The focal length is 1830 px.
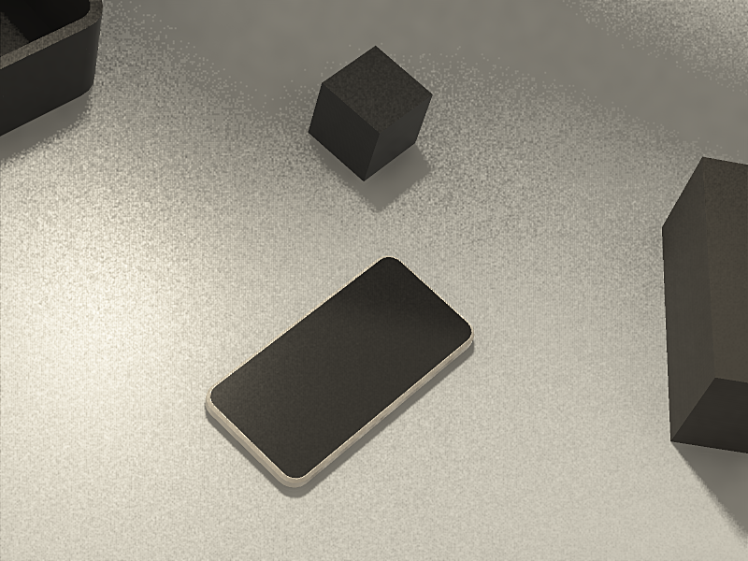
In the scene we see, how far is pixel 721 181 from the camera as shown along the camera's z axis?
1013 mm

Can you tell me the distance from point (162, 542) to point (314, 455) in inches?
3.58

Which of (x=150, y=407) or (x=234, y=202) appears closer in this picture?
(x=150, y=407)

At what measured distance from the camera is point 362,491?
93.9 centimetres

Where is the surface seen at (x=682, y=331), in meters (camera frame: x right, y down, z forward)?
(0.170, 0.028, 1.006)

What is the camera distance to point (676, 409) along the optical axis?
0.994m

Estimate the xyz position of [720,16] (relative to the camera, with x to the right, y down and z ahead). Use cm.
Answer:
(22.5, -17.1, 118.5)

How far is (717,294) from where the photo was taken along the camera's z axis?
969 millimetres

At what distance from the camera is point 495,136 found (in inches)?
42.90

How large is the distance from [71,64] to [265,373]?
209mm

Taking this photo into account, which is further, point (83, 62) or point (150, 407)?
point (83, 62)

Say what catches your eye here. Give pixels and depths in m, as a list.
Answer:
- block [369, 112]: 1.021 m

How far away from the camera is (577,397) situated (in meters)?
0.998

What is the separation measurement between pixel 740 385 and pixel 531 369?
0.118m

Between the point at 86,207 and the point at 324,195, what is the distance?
0.135 metres

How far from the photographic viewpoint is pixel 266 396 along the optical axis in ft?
3.115

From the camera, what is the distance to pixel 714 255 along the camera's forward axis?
38.71 inches
